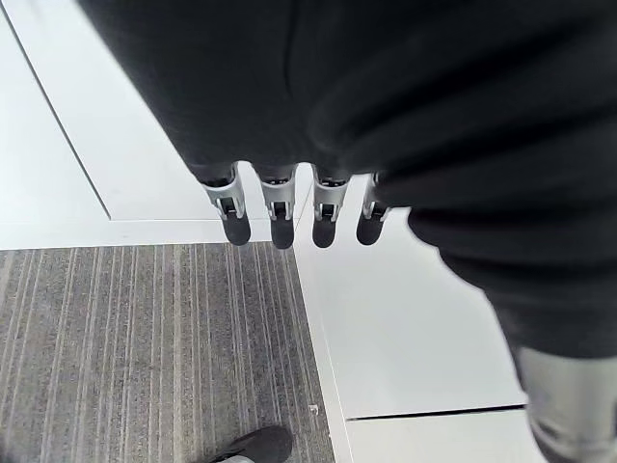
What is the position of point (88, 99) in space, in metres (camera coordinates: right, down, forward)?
(-0.268, -0.164, 0.344)

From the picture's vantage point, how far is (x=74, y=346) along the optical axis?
52.1cm

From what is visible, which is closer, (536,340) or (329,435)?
(536,340)

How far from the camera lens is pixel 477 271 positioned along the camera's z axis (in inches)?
2.78

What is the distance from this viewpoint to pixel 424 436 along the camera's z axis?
301 mm

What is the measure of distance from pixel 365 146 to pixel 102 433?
637mm

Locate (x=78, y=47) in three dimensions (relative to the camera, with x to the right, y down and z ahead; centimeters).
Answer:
(-23.7, -19.1, 29.0)

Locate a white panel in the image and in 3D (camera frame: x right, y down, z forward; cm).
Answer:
(405, 329), at (9.8, 9.8, 32.0)

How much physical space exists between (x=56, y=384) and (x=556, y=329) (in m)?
0.687

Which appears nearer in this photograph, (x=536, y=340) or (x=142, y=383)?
(x=536, y=340)

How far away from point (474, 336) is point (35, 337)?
0.690m

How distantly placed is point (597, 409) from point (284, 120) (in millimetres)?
106

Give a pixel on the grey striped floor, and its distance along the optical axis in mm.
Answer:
(146, 358), 537 mm

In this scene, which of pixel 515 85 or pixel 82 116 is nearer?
pixel 515 85

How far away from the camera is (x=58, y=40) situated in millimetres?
279

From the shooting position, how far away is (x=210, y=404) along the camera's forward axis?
0.525 m

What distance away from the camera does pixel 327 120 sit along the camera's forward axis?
68 millimetres

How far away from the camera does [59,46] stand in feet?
0.932

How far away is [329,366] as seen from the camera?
21.61 inches
